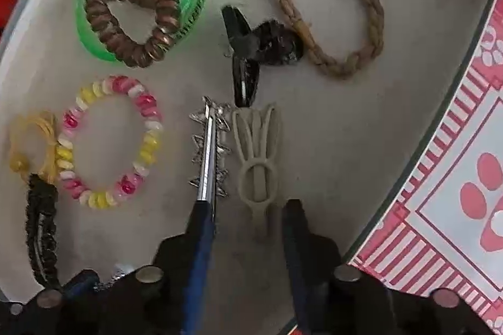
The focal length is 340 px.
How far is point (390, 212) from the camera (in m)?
0.126
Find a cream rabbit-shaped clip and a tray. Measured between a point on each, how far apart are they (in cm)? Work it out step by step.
Cream rabbit-shaped clip: pixel (255, 130), depth ≈ 13.9 cm
Tray: pixel (355, 137), depth ≈ 12.7 cm
Gap in the image plane ≈ 3.9 cm
Depth gap = 13.9 - 12.7 = 1.2 cm
Straight-line distance = √(gap in the image plane² + depth gap²) = √(3.9² + 1.2²) = 4.1 cm
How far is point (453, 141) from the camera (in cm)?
11.9
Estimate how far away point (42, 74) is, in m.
0.184
